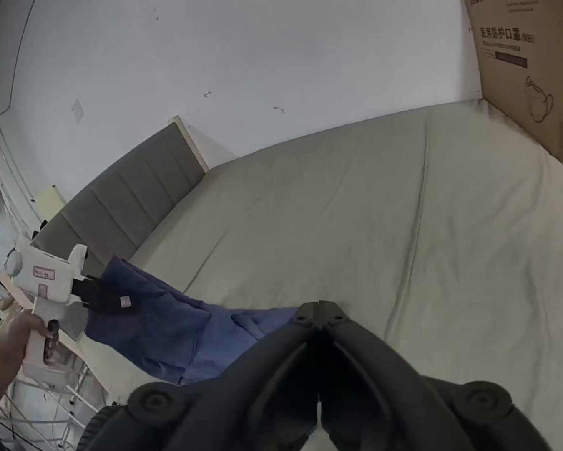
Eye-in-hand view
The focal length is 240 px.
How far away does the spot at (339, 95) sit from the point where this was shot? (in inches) It's roughly 35.3 inches from the lens.
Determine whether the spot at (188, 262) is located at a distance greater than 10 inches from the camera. Yes.
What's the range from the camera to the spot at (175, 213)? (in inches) Somewhere near 40.8 inches.
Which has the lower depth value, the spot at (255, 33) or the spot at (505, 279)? The spot at (505, 279) is in front.
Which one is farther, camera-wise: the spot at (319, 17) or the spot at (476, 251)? The farther one is the spot at (319, 17).
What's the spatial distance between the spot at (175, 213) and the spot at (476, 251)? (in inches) Around 43.3 inches, point to point.
